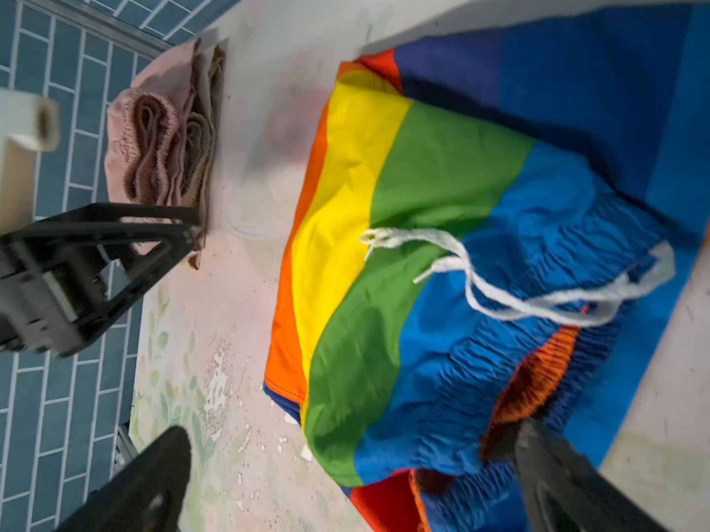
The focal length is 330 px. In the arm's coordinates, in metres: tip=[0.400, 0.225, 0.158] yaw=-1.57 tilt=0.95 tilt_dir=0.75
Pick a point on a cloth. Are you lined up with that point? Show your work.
Cloth: pixel (620, 86)
Spot straight below the gripper: (472, 385)
Gap right in the image ≈ 0.068 m
Gap up in the image ≈ 0.121 m
Image right, in the arm's axes = (cos(yaw), sin(yaw)) = (cos(-1.57), sin(-1.57)) = (0.001, -1.000)
Image up, in the arm's axes = (-sin(yaw), cos(yaw)) = (1.000, 0.001)
Move = gap right × image right + gap up × image up = 0.068 × (0.001, -1.000) + 0.121 × (1.000, 0.001) = (0.121, -0.068) m
Goal = tip + move = (0.400, 0.225) + (0.121, -0.068) = (0.521, 0.157) m
Length of the move = √(0.121² + (-0.068)²) = 0.139 m
Lined up (within 0.02 m)? 0.139 ≥ 0.02, so no
